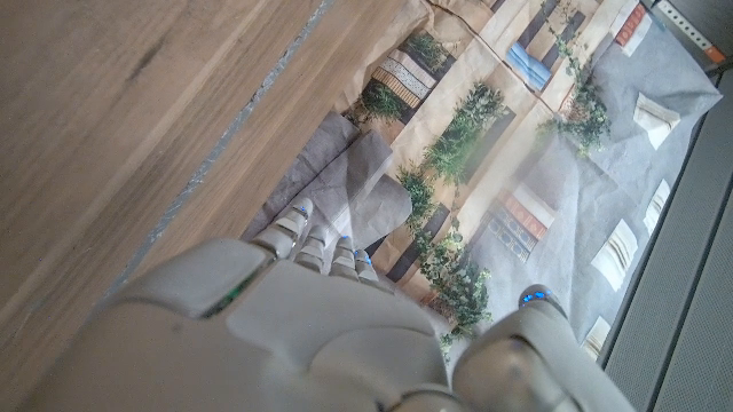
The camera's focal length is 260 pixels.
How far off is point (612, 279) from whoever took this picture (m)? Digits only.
0.604
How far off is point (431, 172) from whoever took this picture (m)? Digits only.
0.550
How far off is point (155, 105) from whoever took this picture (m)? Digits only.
0.171
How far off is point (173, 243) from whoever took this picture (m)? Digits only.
0.289
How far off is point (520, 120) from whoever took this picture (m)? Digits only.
0.596
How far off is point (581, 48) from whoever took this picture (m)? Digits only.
0.655
